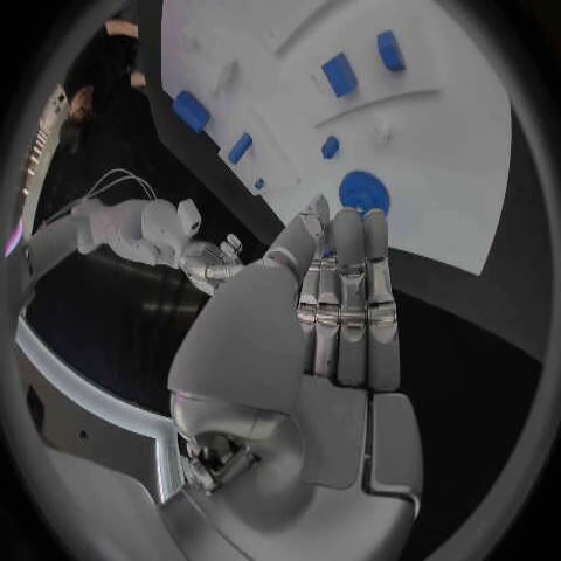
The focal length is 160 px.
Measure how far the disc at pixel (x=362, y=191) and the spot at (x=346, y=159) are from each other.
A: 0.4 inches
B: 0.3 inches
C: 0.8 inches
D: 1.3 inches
D
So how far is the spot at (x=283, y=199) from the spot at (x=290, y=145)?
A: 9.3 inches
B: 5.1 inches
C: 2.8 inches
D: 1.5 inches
B
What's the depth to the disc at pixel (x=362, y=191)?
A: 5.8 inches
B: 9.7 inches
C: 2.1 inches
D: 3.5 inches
A
